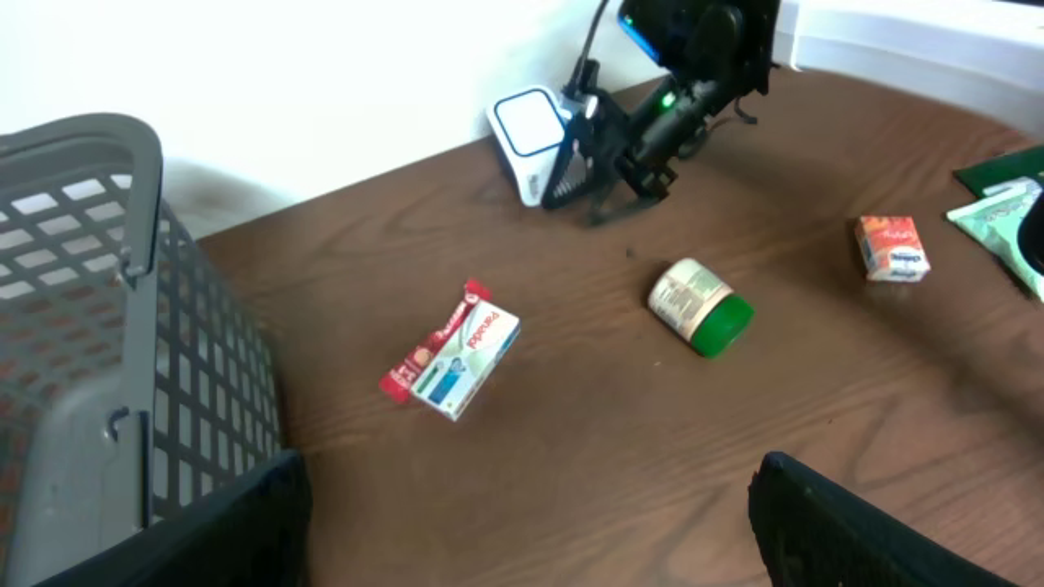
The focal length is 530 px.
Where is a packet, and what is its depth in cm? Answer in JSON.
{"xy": [987, 219], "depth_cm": 58.7}
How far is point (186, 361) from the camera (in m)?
0.341
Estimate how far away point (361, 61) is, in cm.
59.7
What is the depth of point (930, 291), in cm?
55.4
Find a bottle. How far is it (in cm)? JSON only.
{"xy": [694, 302], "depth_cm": 51.0}
